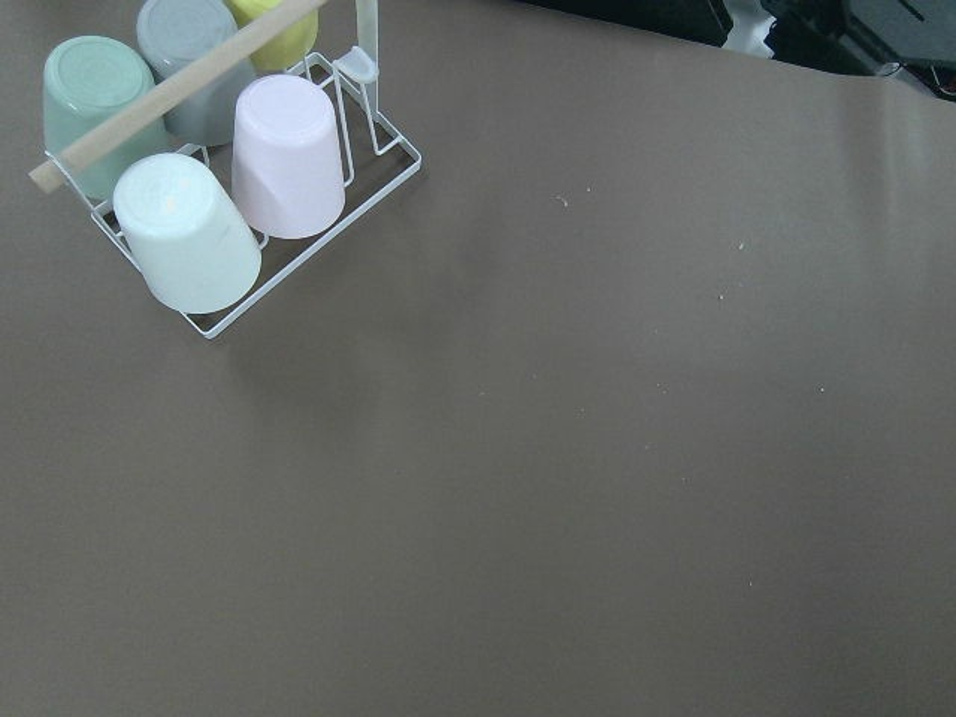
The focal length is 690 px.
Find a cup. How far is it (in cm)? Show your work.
Location: (197, 254)
Edges: (149, 159), (223, 306)
Apparent span = √((223 − 149)² + (306 − 159)²) = 165 px
Actual span ≈ 10.1 cm
Depth = focal length × actual span ÷ apparent span = 690 × 10.1 ÷ 165 = 42.2 cm
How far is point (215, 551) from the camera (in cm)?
50.0
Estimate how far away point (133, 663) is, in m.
0.48
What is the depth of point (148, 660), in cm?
47.8
